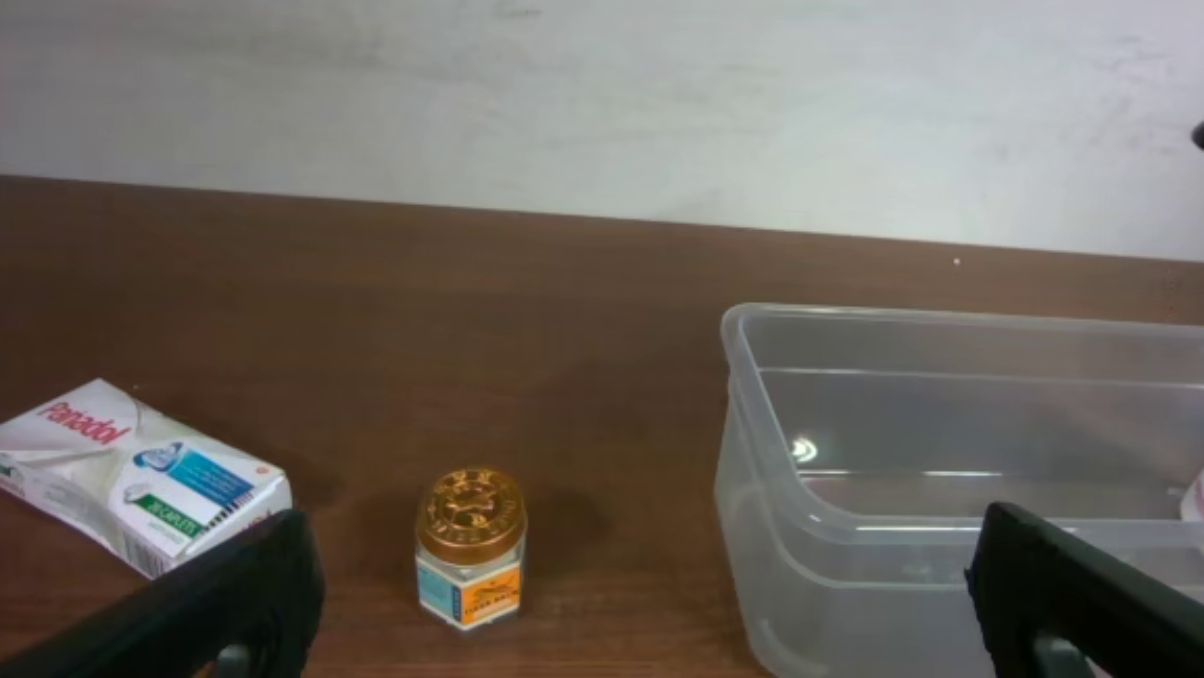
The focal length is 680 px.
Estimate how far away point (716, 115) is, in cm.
59.6
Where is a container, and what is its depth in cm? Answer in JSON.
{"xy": [912, 416], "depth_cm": 34.9}
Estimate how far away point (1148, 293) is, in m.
0.630
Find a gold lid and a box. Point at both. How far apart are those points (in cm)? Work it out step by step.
Gold lid: pixel (472, 507), depth ≈ 24.8 cm
Box: pixel (161, 491), depth ≈ 25.8 cm
Gap across the image ≈ 12.3 cm
Depth gap = 25.8 - 24.8 = 1.0 cm
Straight-line distance = √(gap across the image² + depth gap²) = √(12.3² + 1.0²) = 12.3 cm
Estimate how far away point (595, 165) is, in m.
0.607
